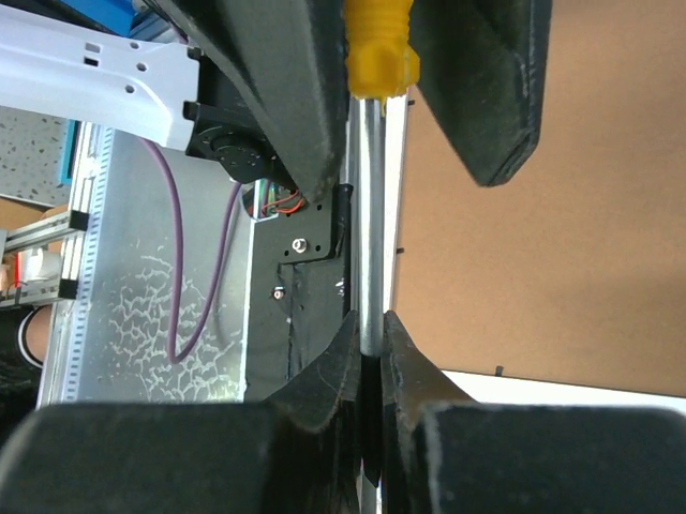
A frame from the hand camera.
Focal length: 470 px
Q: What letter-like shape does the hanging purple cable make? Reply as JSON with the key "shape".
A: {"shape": "U"}
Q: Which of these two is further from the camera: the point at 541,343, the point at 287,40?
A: the point at 541,343
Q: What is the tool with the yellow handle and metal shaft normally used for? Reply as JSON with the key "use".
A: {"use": "turning screws"}
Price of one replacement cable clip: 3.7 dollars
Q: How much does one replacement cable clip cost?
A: One replacement cable clip costs 3.7 dollars.
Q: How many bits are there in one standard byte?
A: A standard byte has eight bits.
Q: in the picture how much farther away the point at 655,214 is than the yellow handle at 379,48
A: 7.3 inches
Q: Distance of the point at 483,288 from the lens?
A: 12.8 inches
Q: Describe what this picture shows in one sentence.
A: Dark gripper fingers are around a tool with a yellow handle and a metal shaft, above a brown board and some machine parts with a purple cable.
